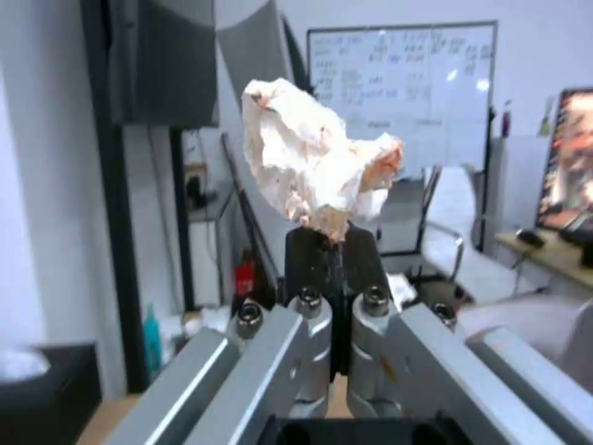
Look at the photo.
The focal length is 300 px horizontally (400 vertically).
Checking: how far is the surface at (260, 275) from my camera right now? (in m) Return JSON. Answer: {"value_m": 2.77}
Checking: how far is the surface at (287, 198) from my camera right now? (in m) Return JSON. Answer: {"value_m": 0.12}
Checking: how far is the surface at (279, 47) from my camera right now? (in m) Return JSON. Answer: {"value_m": 1.32}
Checking: how far is the surface at (20, 275) from my camera right now? (in m) Return JSON. Answer: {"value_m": 0.53}
Checking: how far is the surface at (212, 217) from my camera right now? (in m) Return JSON. Answer: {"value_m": 1.67}
Checking: how far is the surface at (465, 152) from my camera right now? (in m) Return JSON. Answer: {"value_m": 2.90}
How far from the camera would you say the surface at (193, 219) is? (in m) Return JSON. Answer: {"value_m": 1.61}
How far do you reckon the surface at (260, 275) is from the surface at (212, 217)? (in m) Return JSON. Answer: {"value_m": 1.17}
